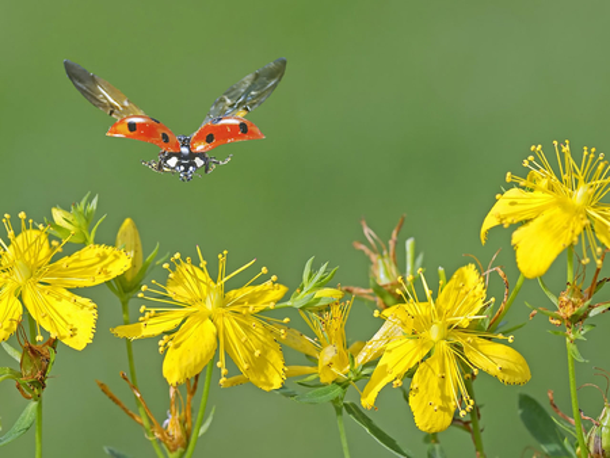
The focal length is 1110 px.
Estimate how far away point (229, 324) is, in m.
0.124
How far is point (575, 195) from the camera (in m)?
0.122
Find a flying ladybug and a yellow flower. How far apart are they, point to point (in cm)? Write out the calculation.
Flying ladybug: pixel (202, 138), depth: about 10.9 cm
Yellow flower: pixel (213, 324), depth: about 12.2 cm
Gap in the image plane: about 1.9 cm
Depth gap = 12.2 - 10.9 = 1.3 cm
Distance = sqrt(gap in the image plane^2 + depth gap^2) = sqrt(1.9^2 + 1.3^2) = 2.3 cm
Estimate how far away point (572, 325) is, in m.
0.116
